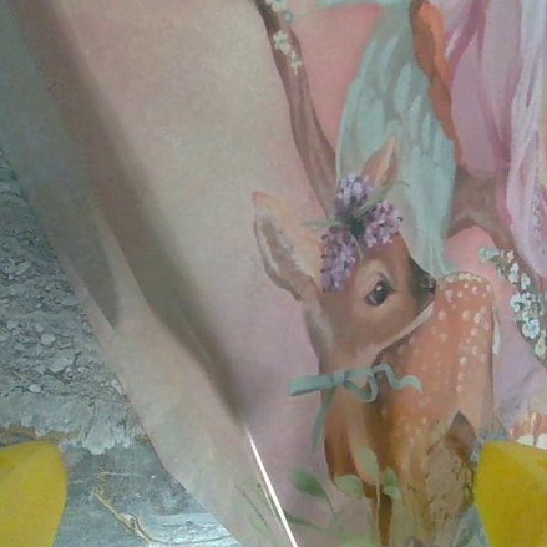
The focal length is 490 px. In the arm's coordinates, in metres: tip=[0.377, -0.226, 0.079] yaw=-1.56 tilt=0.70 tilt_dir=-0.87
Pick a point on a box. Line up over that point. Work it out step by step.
Box: pixel (380, 236)
Where the gripper would land: (268, 470)
Error right in the picture ≈ 0.005 m
Error up in the picture ≈ 0.043 m
Picture right, in the arm's axes = (cos(yaw), sin(yaw)) = (cos(-1.56), sin(-1.56)) = (0.011, -1.000)
Picture up, in the arm's axes = (-sin(yaw), cos(yaw)) = (1.000, 0.011)
Move = error right × picture right + error up × picture up = 0.005 × (0.011, -1.000) + 0.043 × (1.000, 0.011) = (0.043, -0.005) m
Target = tip + move = (0.377, -0.226) + (0.043, -0.005) = (0.420, -0.231) m
Length of the move = √(0.043² + (-0.005)²) = 0.043 m
Lined up already (within 0.02 m)? 0.043 ≥ 0.02, so no
